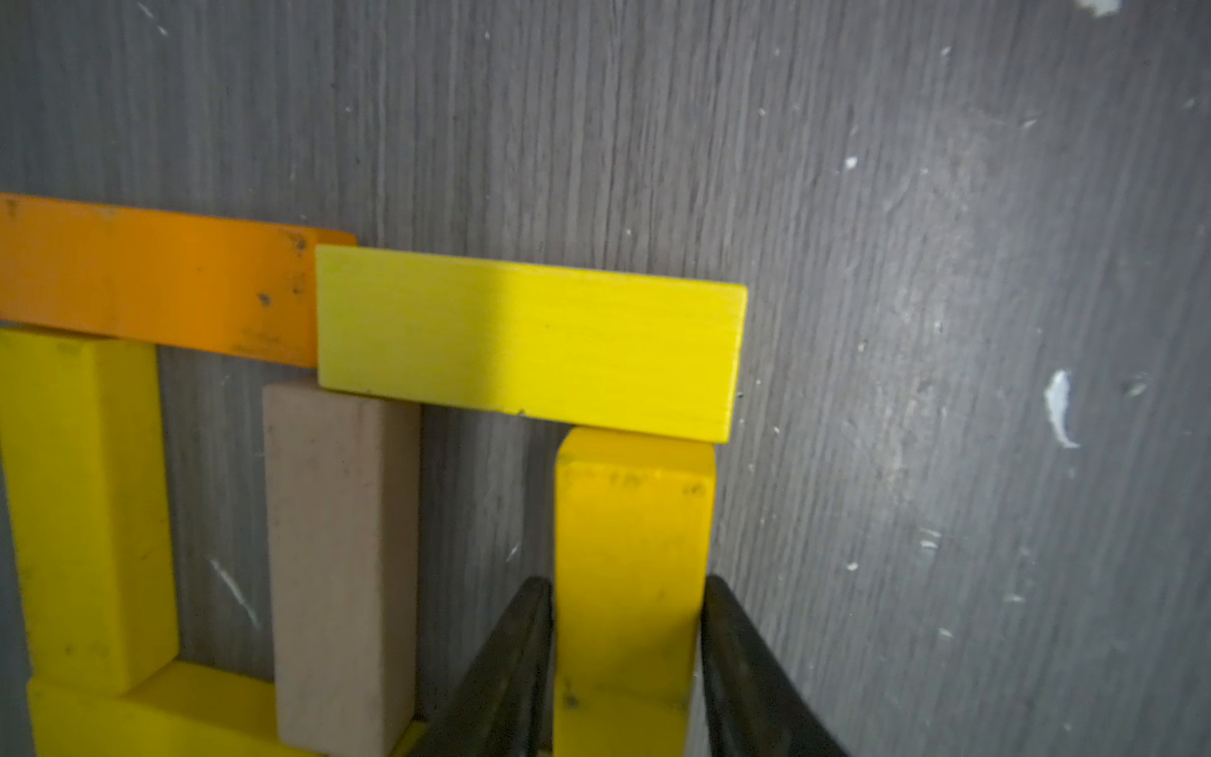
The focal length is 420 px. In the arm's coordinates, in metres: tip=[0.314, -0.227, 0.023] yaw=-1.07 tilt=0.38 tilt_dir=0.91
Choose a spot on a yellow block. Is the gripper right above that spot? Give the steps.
Yellow block: at (590, 348)
Going straight down, the gripper lands at: (616, 603)
Offset right in the image: about -0.004 m
Offset up in the image: about 0.055 m
Image right, in the arm's axes = (cos(yaw), sin(yaw)) = (cos(-1.07), sin(-1.07)) = (0.480, -0.877)
Image up, in the arm's axes = (-sin(yaw), cos(yaw)) = (0.877, 0.480)
Move = offset right * image right + offset up * image up = -0.004 * (0.480, -0.877) + 0.055 * (0.877, 0.480) = (0.046, 0.030) m
Goal = tip + move = (0.314, -0.227) + (0.046, 0.030) = (0.360, -0.197) m
Distance to move = sqrt(0.046^2 + 0.030^2) = 0.055 m
Lined up (within 0.02 m)? 0.055 >= 0.02, so no
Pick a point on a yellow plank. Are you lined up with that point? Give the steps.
Yellow plank: at (199, 711)
Going straight down, the gripper lands at: (616, 603)
Offset right in the image: about -0.113 m
Offset up in the image: about -0.037 m
Image right, in the arm's axes = (cos(yaw), sin(yaw)) = (cos(-1.07), sin(-1.07)) = (0.480, -0.877)
Image up, in the arm's axes = (-sin(yaw), cos(yaw)) = (0.877, 0.480)
Move = offset right * image right + offset up * image up = -0.113 * (0.480, -0.877) + (-0.037) * (0.877, 0.480) = (-0.087, 0.081) m
Goal = tip + move = (0.314, -0.227) + (-0.087, 0.081) = (0.227, -0.146) m
Distance to move = sqrt((-0.087)^2 + 0.081^2) = 0.119 m
Lined up (within 0.02 m)? 0.119 >= 0.02, so no
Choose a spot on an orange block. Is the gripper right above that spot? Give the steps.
Orange block: at (178, 279)
Going straight down, the gripper lands at: (616, 603)
Offset right in the image: about -0.098 m
Offset up in the image: about 0.069 m
Image right, in the arm's axes = (cos(yaw), sin(yaw)) = (cos(-1.07), sin(-1.07)) = (0.480, -0.877)
Image up, in the arm's axes = (-sin(yaw), cos(yaw)) = (0.877, 0.480)
Move = offset right * image right + offset up * image up = -0.098 * (0.480, -0.877) + 0.069 * (0.877, 0.480) = (0.013, 0.119) m
Goal = tip + move = (0.314, -0.227) + (0.013, 0.119) = (0.327, -0.108) m
Distance to move = sqrt(0.013^2 + 0.119^2) = 0.120 m
Lined up (within 0.02 m)? 0.120 >= 0.02, so no
